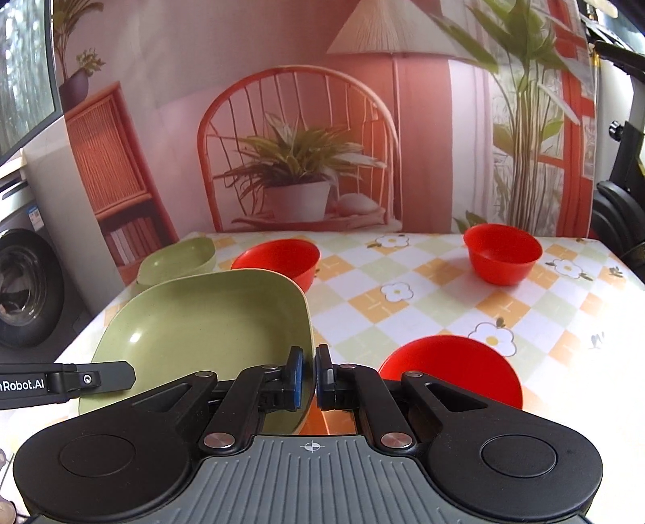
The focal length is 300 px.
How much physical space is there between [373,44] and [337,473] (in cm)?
58.8

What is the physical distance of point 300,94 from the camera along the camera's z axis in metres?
0.479

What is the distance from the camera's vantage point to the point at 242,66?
1.452 ft

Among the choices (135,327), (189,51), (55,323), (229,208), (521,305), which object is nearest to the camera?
(135,327)

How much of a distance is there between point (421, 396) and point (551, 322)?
326 mm

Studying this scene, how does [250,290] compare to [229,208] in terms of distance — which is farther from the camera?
[229,208]

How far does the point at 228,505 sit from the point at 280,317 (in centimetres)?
14.8

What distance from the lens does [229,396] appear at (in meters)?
0.075

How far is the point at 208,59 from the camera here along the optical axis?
43.2cm

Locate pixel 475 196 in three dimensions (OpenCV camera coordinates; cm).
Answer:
(35.3, -18.1, 55.2)

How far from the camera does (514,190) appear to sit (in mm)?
518

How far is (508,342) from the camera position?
0.268m

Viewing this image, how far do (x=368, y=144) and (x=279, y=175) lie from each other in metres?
0.192

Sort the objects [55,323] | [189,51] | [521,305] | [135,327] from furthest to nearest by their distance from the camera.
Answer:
[55,323] → [189,51] → [521,305] → [135,327]

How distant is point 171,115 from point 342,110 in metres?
0.344

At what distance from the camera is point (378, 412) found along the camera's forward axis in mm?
68

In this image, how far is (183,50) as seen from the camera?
0.417 metres

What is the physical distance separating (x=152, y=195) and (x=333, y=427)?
651mm

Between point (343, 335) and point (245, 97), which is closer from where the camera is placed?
point (343, 335)

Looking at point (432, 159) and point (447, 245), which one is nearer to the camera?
point (447, 245)

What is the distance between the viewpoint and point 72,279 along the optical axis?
3.756 feet

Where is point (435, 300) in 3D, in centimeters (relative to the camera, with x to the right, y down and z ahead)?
(15.6, 2.3, 34.7)

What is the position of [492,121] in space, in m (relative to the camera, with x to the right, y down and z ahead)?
(0.366, -0.319, 0.454)
